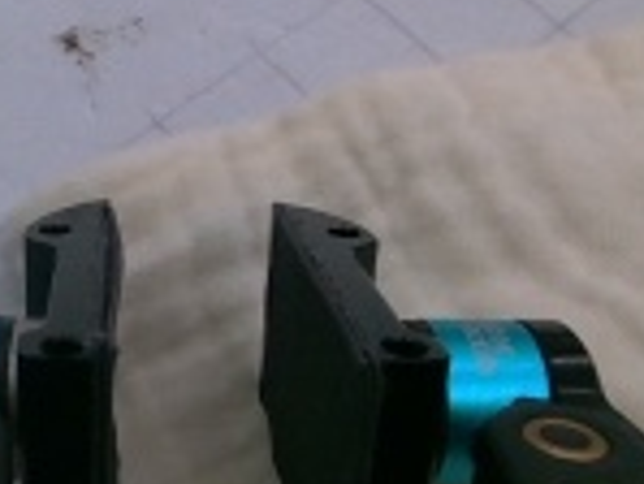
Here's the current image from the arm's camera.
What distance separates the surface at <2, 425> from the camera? about 69 millimetres
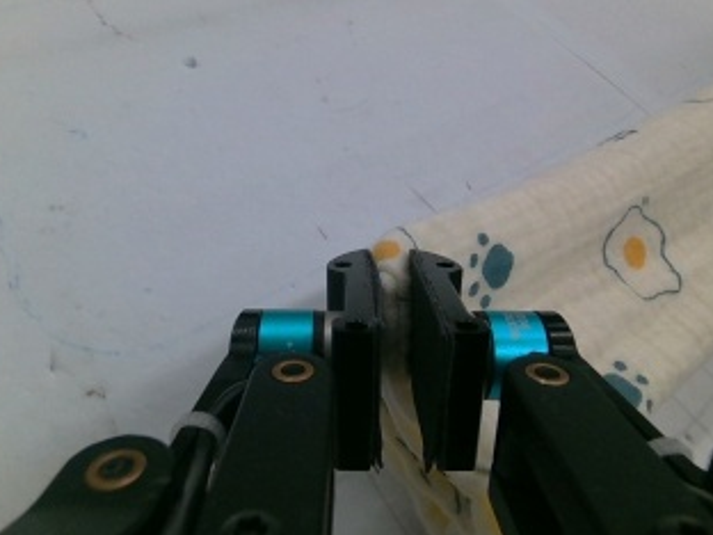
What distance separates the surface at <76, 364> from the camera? about 133 millimetres
